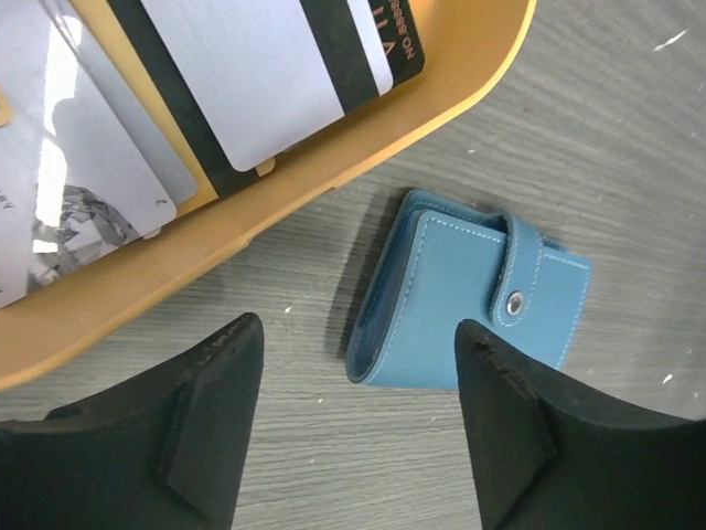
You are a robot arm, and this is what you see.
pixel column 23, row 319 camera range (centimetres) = 11.7
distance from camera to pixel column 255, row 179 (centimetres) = 13.6
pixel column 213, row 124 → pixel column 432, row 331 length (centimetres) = 10.6
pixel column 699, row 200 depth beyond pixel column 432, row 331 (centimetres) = 10.4
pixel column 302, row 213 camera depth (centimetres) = 16.4
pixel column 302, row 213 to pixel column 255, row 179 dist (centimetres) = 3.1
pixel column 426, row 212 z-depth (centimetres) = 16.7
